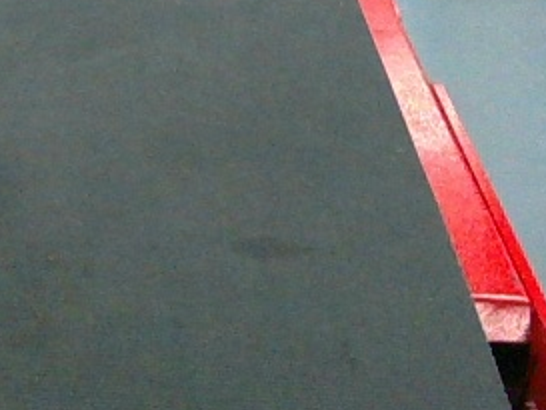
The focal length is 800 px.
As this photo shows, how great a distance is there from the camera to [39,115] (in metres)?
0.520

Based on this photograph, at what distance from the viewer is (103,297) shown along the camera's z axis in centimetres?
39.1

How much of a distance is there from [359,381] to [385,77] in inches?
11.61

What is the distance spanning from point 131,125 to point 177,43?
133 mm

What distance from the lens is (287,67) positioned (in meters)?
0.608

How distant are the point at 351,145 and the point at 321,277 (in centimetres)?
13.0

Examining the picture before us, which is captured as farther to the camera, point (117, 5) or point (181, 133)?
point (117, 5)

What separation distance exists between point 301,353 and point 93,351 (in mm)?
94

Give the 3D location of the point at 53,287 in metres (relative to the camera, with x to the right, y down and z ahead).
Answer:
(-0.109, 0.041, 0.393)

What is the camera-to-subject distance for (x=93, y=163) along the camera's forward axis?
1.578 feet

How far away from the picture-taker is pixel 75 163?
1.573 feet

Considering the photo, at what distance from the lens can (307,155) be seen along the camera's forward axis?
50.9 centimetres

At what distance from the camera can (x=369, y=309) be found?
404 millimetres

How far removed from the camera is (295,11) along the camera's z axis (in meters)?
0.693

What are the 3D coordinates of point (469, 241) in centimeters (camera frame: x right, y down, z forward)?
(10.4, 1.8, 45.9)

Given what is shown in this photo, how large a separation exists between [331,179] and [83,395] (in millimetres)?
209

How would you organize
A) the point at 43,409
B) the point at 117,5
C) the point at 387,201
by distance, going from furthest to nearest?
1. the point at 117,5
2. the point at 387,201
3. the point at 43,409

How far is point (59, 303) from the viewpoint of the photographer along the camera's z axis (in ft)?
1.264

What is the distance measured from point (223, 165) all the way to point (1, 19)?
28.0 centimetres

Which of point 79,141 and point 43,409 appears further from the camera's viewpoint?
point 79,141

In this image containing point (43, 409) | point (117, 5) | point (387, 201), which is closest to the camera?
point (43, 409)

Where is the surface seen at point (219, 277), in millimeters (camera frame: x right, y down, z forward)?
(-28, 36, 411)

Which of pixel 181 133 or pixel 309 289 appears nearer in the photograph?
pixel 309 289
